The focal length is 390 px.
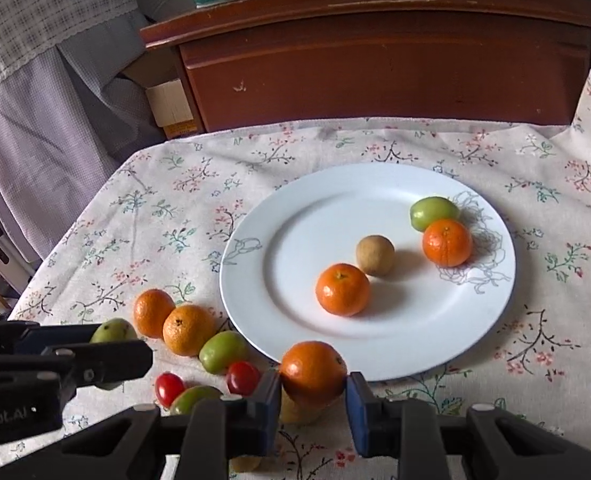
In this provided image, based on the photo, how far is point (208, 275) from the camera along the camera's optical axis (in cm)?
29.7

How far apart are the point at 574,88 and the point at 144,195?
47.8 centimetres

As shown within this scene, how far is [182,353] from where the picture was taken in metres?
0.237

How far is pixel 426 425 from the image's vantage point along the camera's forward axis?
3.01 inches

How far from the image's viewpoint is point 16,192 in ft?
1.905

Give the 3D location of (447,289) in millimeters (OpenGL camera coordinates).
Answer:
(98, -30, -241)

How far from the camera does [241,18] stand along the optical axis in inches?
13.51

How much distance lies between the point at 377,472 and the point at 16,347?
0.196 meters

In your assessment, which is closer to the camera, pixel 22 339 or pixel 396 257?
pixel 22 339

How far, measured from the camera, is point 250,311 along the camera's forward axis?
0.819 feet

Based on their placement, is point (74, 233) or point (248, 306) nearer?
point (248, 306)

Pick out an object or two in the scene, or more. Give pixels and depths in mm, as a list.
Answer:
- green fruit (433, 212): 265 mm
- floral tablecloth (583, 301): 210 mm
- brown wooden cabinet (391, 67): 363 mm
- orange (313, 372): 135 mm
- brown fruit (374, 255): 250 mm

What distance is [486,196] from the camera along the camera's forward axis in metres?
0.300

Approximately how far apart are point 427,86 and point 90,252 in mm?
377

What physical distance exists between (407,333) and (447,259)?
0.057 m

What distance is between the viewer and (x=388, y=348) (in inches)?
8.32

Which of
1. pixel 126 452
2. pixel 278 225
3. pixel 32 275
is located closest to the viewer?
pixel 126 452

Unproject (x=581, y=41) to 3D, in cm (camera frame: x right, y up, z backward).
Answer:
(27.2, 20.5, -27.6)
